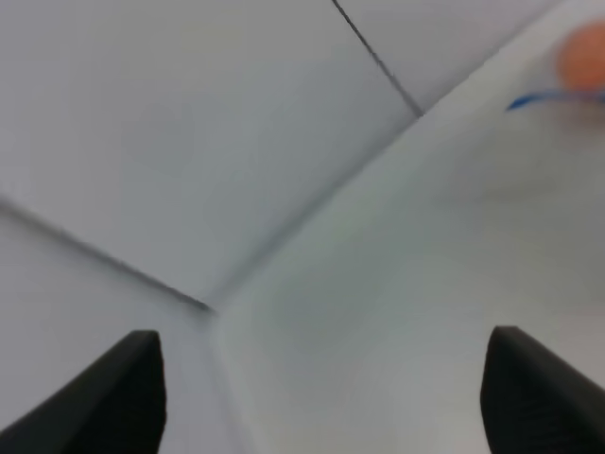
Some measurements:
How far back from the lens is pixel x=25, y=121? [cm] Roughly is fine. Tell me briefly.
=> Along the camera's viewing axis, pixel x=25, y=121 is 55 centimetres out.
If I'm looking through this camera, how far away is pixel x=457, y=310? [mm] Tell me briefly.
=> From the lens, pixel x=457, y=310 is about 536 millimetres away.
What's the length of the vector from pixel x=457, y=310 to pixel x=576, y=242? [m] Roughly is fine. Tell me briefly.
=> Taking depth into account, pixel x=457, y=310 and pixel x=576, y=242 are 0.12 metres apart.
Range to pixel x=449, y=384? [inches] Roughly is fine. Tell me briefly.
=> From the lens, pixel x=449, y=384 is about 20 inches away.
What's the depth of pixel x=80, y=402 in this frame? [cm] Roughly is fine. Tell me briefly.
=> From where the picture was taken, pixel x=80, y=402 is about 9 centimetres away.
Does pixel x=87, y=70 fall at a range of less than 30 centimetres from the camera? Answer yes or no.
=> no
